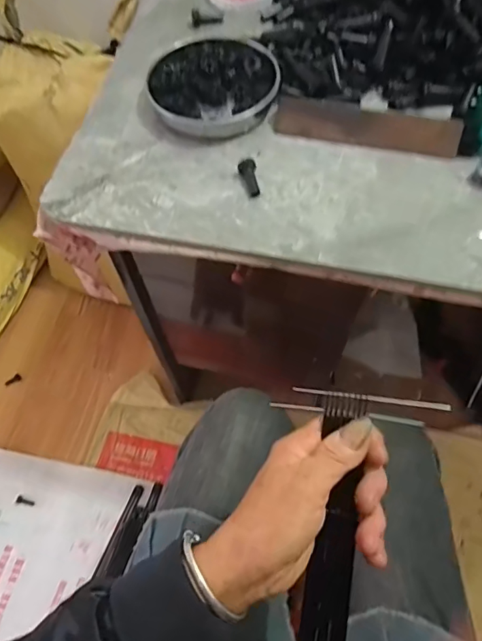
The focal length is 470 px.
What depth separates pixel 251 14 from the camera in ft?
1.943

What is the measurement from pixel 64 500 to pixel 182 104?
3.026 ft

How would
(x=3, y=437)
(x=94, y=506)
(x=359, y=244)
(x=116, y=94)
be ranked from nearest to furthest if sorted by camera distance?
(x=359, y=244) < (x=116, y=94) < (x=94, y=506) < (x=3, y=437)

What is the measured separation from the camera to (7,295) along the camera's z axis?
1246mm

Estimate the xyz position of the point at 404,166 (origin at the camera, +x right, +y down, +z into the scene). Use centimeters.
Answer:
(16.2, -15.3, 47.2)

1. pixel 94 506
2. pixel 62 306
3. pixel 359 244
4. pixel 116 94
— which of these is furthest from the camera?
pixel 62 306

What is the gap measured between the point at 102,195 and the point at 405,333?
828 millimetres

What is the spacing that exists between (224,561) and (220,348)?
2.649 ft

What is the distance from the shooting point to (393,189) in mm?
462

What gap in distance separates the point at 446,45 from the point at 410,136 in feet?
0.400

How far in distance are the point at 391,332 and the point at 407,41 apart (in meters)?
0.675

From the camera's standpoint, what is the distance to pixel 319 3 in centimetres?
58.0

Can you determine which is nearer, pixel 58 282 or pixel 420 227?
pixel 420 227

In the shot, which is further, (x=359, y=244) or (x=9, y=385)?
(x=9, y=385)

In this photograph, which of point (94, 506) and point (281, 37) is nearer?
point (281, 37)

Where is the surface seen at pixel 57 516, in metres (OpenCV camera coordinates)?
(-0.413, 0.441, 1.060)

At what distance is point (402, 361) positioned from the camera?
3.633ft

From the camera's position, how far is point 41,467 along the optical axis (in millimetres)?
1110

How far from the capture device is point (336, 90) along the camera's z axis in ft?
1.691

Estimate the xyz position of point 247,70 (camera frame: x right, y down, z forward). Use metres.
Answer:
(0.007, -0.271, 0.516)

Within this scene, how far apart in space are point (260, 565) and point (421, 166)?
39.3cm

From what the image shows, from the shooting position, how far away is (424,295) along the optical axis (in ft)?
1.415

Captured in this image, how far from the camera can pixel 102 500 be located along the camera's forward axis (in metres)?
1.058
